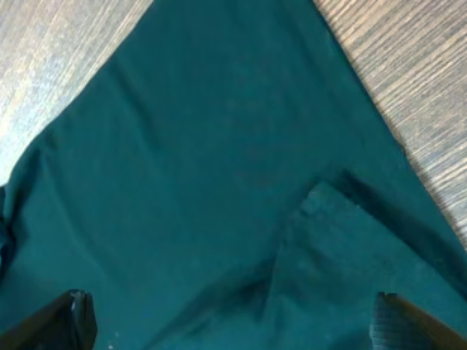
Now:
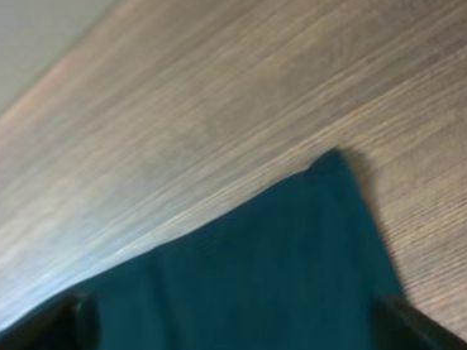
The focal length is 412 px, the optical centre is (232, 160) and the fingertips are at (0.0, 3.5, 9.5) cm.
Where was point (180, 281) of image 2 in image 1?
[139, 72]
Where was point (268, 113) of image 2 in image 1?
out of view
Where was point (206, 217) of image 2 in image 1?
[146, 10]
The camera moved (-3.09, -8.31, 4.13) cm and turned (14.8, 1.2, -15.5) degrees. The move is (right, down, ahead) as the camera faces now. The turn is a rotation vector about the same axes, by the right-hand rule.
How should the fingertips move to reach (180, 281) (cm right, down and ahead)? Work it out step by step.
In image 1: (139, 72)
Lens distortion: small
With the camera's turn undone = (139, 72) rotated by (-14.8, -1.2, 15.5) degrees = (145, 156)
Shift in y = 156 - 281 = -125 px
Pixels from centre = 156 - 160 = -4 px
Depth = (focal length * move down - pixels from centre * move ahead) / shift = (412 * (-8.31) - (-4) * 4.13) / (-125) = (-3423.72 - (-16.52)) / (-125) = -3407.2 / (-125) = 27.3 cm
Right of the camera = (x - centre x) * depth / focal length = (180 - 232) * 27.3 / 412 = -3.4 cm
Down from the camera = (y - centre y) * depth / focal length = (281 - 160) * 27.3 / 412 = 8.0 cm
Offset = (right, down, depth) - fingertips = (-3.4, 8.0, 27.3) - (0.0, 3.5, 9.5) = (-3.4, 4.5, 17.8) cm
Would the fingertips close on that exact spot? no
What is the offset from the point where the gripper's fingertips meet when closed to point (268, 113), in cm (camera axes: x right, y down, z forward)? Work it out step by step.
In image 1: out of view, so can't triangulate
Depth by eye ~ 27.7 cm
Right of the camera = (x - centre x) * depth / focal length = (268 - 232) * 27.7 / 412 = 2.4 cm
Down from the camera = (y - centre y) * depth / focal length = (113 - 160) * 27.7 / 412 = -3.2 cm
Offset = (right, down, depth) - fingertips = (2.4, -3.2, 27.7) - (0.0, 3.5, 9.5) = (2.4, -6.7, 18.2) cm
Would the fingertips close on that exact spot? no
